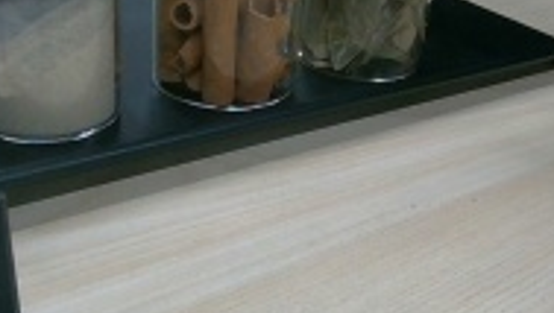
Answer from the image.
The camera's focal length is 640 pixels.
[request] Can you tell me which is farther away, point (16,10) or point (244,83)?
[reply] point (244,83)
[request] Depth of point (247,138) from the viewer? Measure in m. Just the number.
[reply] 0.288
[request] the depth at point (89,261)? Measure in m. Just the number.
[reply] 0.209
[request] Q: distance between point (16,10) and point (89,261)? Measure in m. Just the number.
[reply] 0.093
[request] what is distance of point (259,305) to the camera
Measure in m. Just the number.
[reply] 0.202
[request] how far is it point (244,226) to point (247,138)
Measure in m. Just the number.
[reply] 0.061
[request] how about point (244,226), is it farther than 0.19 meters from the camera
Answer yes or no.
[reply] yes
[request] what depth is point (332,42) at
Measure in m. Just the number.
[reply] 0.344
